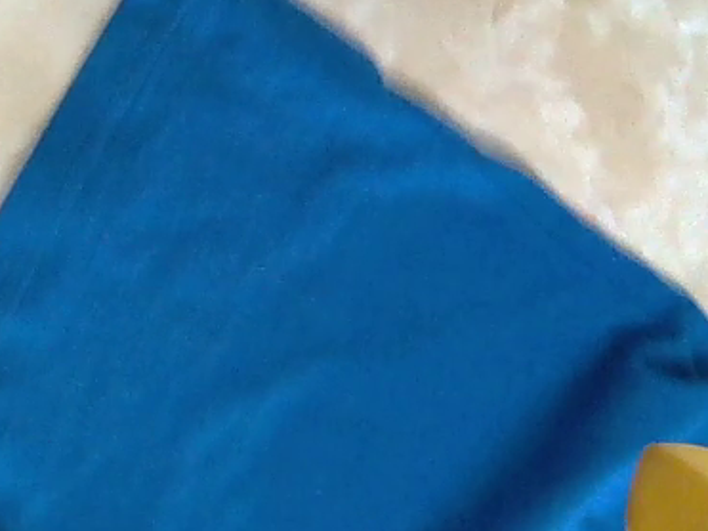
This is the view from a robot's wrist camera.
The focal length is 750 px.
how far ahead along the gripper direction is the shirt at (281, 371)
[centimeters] 12.8
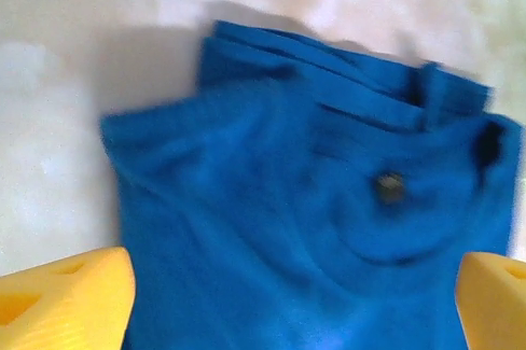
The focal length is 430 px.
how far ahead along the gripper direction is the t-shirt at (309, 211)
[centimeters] 6.8
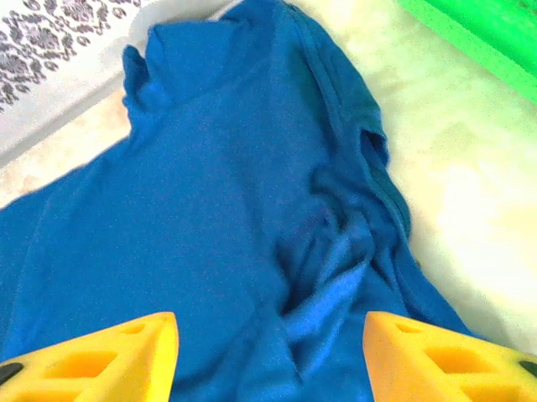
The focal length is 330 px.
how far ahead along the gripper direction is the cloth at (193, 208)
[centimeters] 19.6
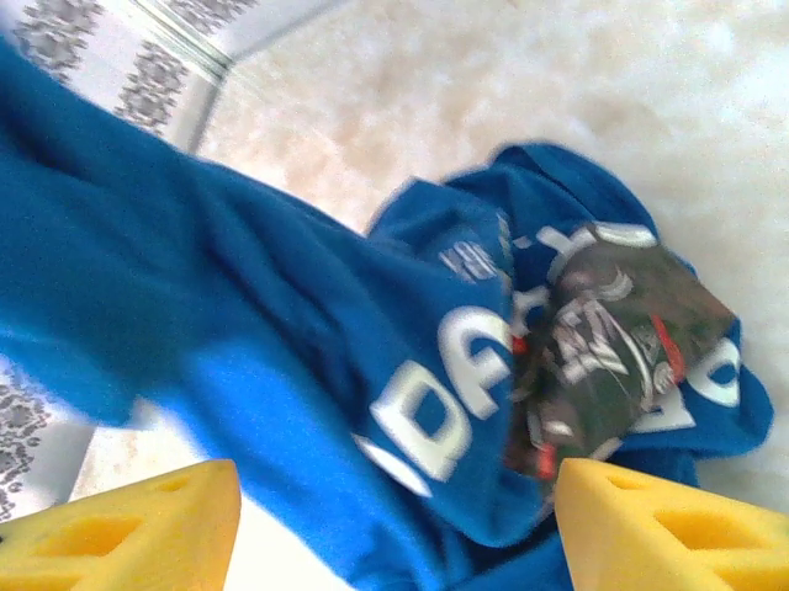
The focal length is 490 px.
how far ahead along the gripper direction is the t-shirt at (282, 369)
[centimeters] 3.7
